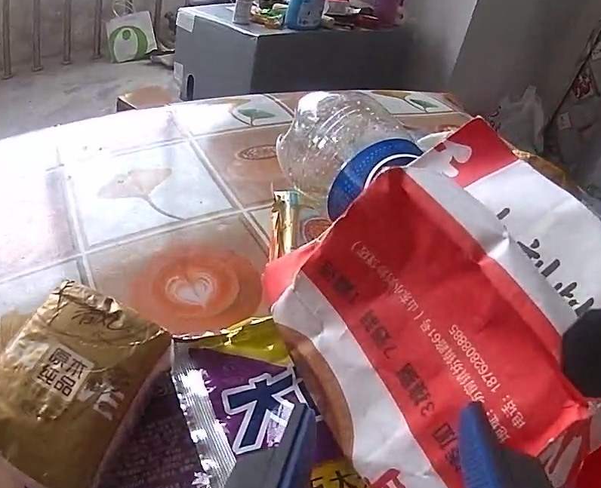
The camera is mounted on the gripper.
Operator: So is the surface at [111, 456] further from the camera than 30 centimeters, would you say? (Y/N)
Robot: N.
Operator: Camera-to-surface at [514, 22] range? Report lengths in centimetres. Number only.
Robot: 124.1
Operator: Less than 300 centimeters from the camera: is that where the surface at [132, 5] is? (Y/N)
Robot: Y.
